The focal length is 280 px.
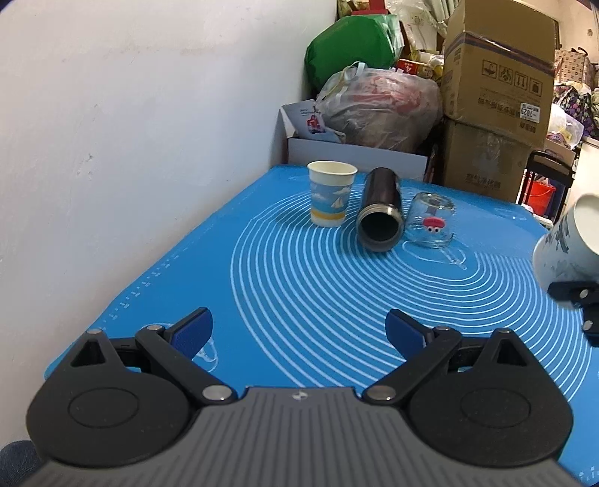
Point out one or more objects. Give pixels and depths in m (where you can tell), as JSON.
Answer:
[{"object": "upturned glass", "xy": [431, 221]}, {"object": "mat", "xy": [300, 300], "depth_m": 0.278}]

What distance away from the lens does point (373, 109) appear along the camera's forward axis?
0.675m

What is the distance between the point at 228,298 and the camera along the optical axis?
0.900 ft

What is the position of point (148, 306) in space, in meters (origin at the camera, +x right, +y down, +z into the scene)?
(-0.158, 0.066, 0.253)

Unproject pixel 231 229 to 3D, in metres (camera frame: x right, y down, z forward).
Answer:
(-0.103, -0.021, 0.405)

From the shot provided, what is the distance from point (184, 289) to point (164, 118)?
22.1cm

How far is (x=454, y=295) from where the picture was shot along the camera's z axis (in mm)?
285

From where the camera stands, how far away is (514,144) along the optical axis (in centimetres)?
56.2

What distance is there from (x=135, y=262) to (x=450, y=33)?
95.4 cm

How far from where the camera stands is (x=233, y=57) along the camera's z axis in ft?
1.371

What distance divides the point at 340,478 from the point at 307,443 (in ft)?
0.035

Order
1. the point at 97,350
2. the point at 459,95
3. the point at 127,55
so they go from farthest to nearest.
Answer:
the point at 459,95 → the point at 127,55 → the point at 97,350

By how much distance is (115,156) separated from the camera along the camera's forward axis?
250mm

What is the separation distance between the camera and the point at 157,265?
1.036 feet

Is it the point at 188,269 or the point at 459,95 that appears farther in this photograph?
the point at 459,95

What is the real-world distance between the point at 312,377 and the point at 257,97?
560mm

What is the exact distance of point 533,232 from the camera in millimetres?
448

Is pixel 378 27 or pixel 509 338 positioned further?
pixel 378 27
